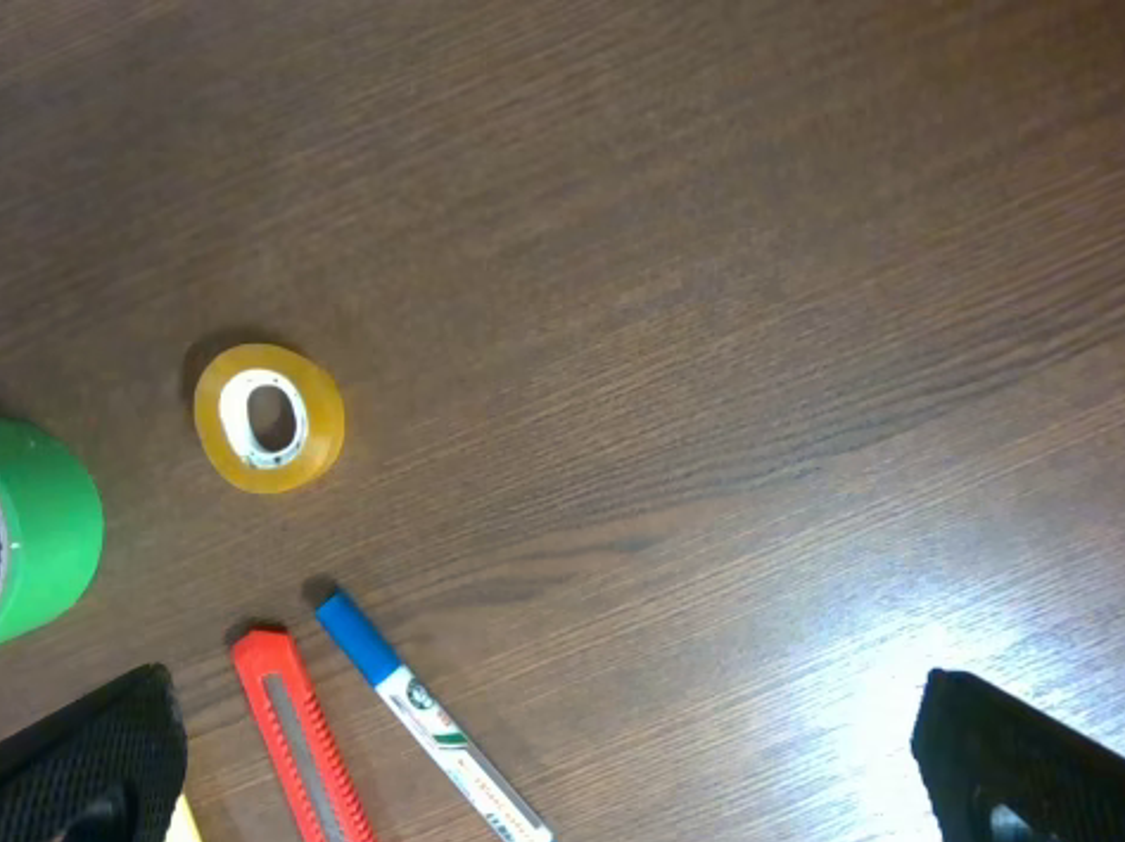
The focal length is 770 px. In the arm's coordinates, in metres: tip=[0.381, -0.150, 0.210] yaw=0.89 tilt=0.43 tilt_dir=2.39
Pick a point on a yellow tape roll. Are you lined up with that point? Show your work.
Yellow tape roll: pixel (255, 366)
Where the gripper would land: (540, 513)
Offset right in the picture: about -0.108 m
Offset up in the picture: about 0.058 m
Picture right, in the arm's axes = (cos(yaw), sin(yaw)) = (cos(0.89), sin(0.89)) = (0.629, 0.777)
Picture up, in the arm's axes = (-sin(yaw), cos(yaw)) = (-0.777, 0.629)
Move = offset right * picture right + offset up * picture up = -0.108 * (0.629, 0.777) + 0.058 * (-0.777, 0.629) = (-0.113, -0.047) m
New position = tip + move = (0.381, -0.150) + (-0.113, -0.047) = (0.268, -0.197) m
Length of the move = sqrt((-0.113)^2 + (-0.047)^2) = 0.122 m
Lined up (within 0.02 m)? 0.122 >= 0.02, so no
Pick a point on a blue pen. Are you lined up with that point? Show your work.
Blue pen: pixel (423, 715)
Where the gripper would land: (540, 513)
Offset right in the picture: about -0.045 m
Offset up in the picture: about -0.078 m
Picture right, in the arm's axes = (cos(yaw), sin(yaw)) = (cos(0.89), sin(0.89)) = (0.629, 0.777)
Picture up, in the arm's axes = (-sin(yaw), cos(yaw)) = (-0.777, 0.629)
Move = offset right * picture right + offset up * picture up = -0.045 * (0.629, 0.777) + (-0.078) * (-0.777, 0.629) = (0.032, -0.084) m
New position = tip + move = (0.381, -0.150) + (0.032, -0.084) = (0.413, -0.234) m
Length of the move = sqrt(0.032^2 + (-0.084)^2) = 0.090 m
Lined up (within 0.02 m)? 0.090 >= 0.02, so no
